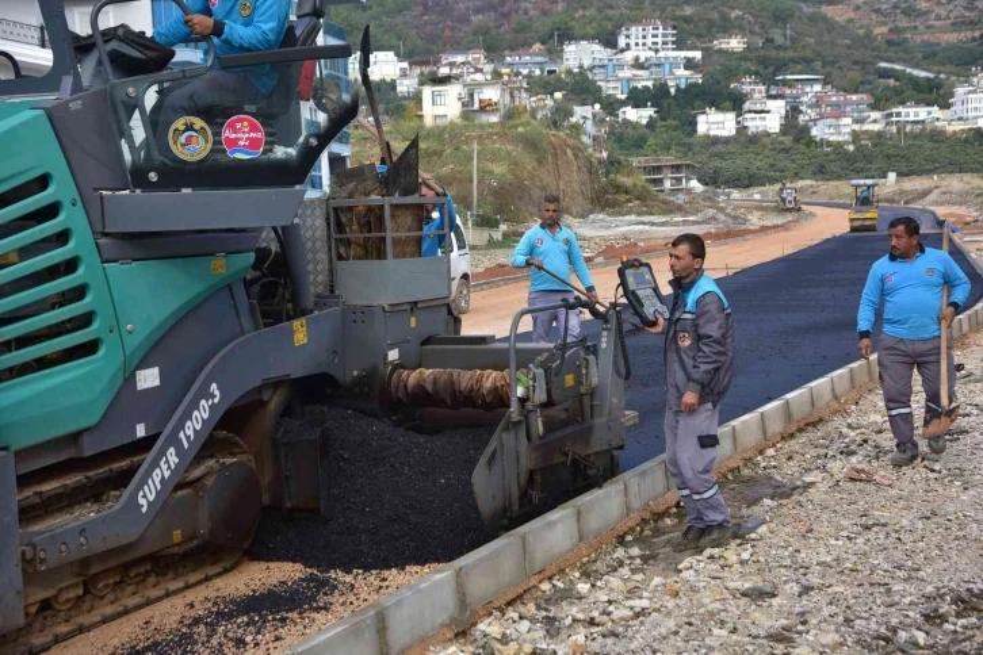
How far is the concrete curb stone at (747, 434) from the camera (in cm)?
897.7
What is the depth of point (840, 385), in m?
11.086
